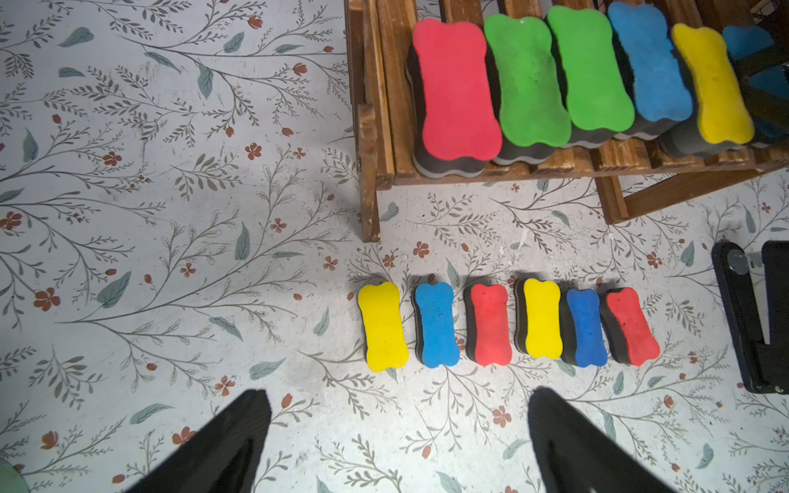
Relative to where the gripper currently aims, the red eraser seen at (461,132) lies 3.0 cm to the right and 7.5 cm up.
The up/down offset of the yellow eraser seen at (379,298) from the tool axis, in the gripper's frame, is 6.6 cm down.
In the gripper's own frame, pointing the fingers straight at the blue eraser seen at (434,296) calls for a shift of 3.8 cm to the right and 7.1 cm down.
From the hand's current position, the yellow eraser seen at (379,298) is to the left.
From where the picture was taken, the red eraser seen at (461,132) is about 12.4 cm away.
